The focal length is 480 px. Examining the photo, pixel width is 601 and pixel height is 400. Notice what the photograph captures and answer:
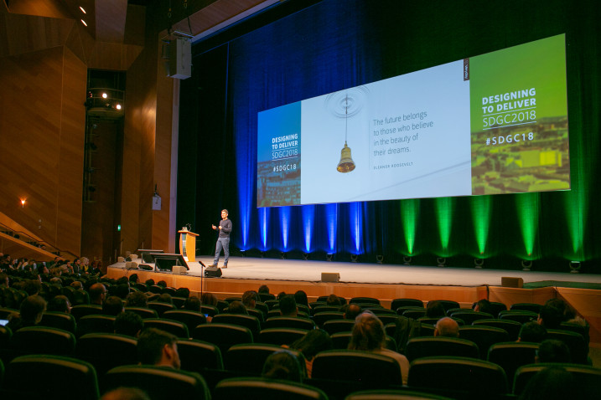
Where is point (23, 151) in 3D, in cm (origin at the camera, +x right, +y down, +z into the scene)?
(-986, -171, 1712)

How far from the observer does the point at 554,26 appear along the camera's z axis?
982 cm

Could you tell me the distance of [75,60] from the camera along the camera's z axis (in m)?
17.9

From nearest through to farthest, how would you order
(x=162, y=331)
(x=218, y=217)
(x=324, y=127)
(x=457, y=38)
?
(x=162, y=331) → (x=457, y=38) → (x=324, y=127) → (x=218, y=217)

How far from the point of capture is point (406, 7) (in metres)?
12.4

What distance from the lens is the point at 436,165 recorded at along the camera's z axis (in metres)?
10.9

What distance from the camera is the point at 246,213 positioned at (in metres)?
16.4

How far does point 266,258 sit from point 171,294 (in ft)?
30.6

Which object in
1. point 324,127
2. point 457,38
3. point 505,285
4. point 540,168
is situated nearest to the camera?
point 505,285

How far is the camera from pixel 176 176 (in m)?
16.4

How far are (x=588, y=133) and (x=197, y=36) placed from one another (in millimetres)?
11439

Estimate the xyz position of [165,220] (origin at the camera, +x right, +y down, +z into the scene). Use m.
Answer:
(-4.46, 0.68, 15.93)

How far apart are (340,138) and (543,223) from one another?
5.47 m

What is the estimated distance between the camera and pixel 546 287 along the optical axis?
6746 mm

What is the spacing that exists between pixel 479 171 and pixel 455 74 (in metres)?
2.31

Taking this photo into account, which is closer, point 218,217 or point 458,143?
point 458,143

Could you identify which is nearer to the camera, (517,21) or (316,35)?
(517,21)

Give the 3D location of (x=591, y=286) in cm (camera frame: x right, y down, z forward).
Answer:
(398, 119, 660)

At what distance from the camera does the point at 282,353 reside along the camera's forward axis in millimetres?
1655

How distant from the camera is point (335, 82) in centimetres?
1382

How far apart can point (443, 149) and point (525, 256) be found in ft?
9.44

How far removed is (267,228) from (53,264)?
6.36 m

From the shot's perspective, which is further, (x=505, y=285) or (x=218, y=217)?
(x=218, y=217)
